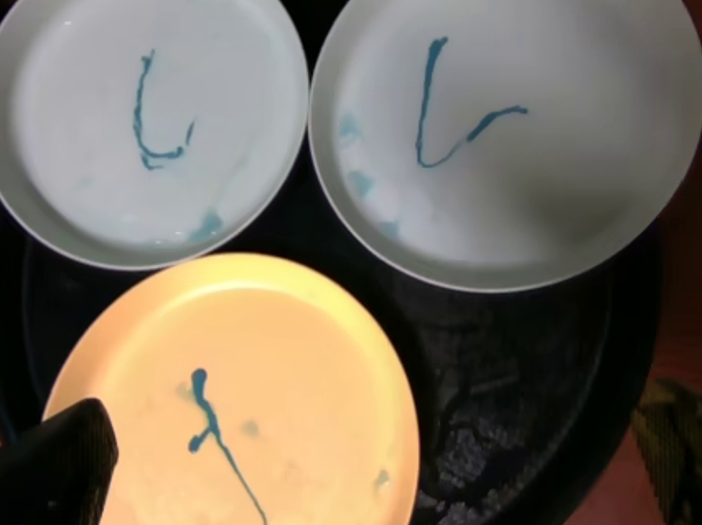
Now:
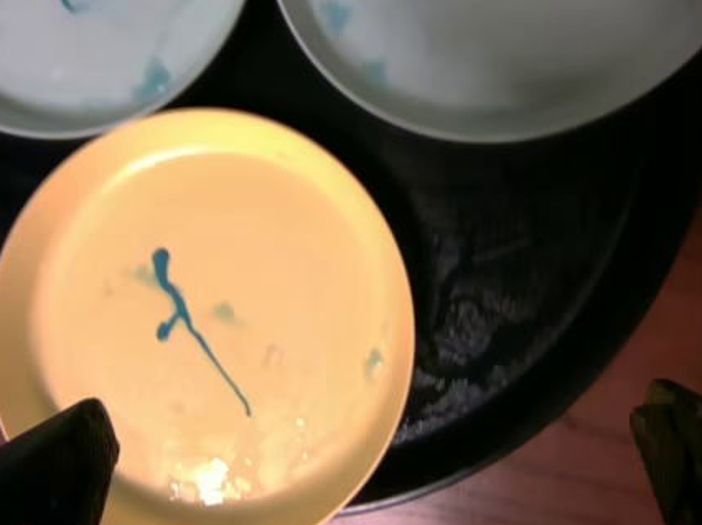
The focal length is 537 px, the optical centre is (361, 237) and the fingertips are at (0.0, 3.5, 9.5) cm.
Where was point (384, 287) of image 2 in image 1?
[393, 413]
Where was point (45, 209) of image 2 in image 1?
[105, 330]
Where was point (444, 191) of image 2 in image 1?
[445, 331]
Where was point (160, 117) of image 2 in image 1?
[211, 258]
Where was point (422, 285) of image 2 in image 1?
[426, 412]
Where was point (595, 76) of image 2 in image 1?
[573, 239]
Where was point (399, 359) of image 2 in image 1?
[405, 480]
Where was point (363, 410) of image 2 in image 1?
out of view
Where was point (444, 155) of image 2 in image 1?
[445, 300]
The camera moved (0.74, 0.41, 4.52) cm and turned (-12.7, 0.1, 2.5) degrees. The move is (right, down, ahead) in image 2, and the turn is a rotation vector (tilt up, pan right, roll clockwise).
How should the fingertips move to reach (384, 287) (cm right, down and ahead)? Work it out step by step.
Match in image 1: (393, 413)
Lens distortion: small
Without the rotation = (393, 413) rotated by (12.7, -0.1, -2.5) degrees = (395, 287)
Parallax in x = 395 - 384 = 11 px
Pixels from centre = 395 - 361 = 34 px
Depth = (focal length * move right - pixels from centre * move ahead) / parallax = (537 * 0.74 - 34 * 4.52) / 11 = (397.38 - 153.68) / 11 = 243.7 / 11 = 22.2 cm
Right of the camera = (x - centre x) * depth / focal length = (384 - 361) * 22.2 / 537 = 1.0 cm
Down from the camera = (y - centre y) * depth / focal length = (287 - 237) * 22.2 / 537 = 2.1 cm
From the fingertips = (right, down, depth) - fingertips = (1.0, 2.1, 22.2) - (0.0, 3.5, 9.5) = (1.0, -1.4, 12.7) cm
Would closing now pinch that exact spot? no
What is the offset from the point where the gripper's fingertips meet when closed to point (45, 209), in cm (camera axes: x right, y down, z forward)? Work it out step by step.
Match in image 1: (105, 330)
Lens distortion: small
Without the rotation = (105, 330) rotated by (12.7, -0.1, -2.5) degrees = (110, 221)
Parallax in x = 110 - 45 = 65 px
Pixels from centre = 110 - 361 = -251 px
Depth = (focal length * move right - pixels from centre * move ahead) / parallax = (537 * 0.74 - (-251) * 4.52) / 65 = (397.38 - (-1134.52)) / 65 = 1531.9 / 65 = 23.6 cm
Right of the camera ≈ -14.1 cm
Down from the camera ≈ -1.2 cm
From the fingertips = (right, down, depth) - fingertips = (-14.1, -1.2, 23.6) - (0.0, 3.5, 9.5) = (-14.1, -4.7, 14.1) cm
Would closing now pinch that exact spot? no
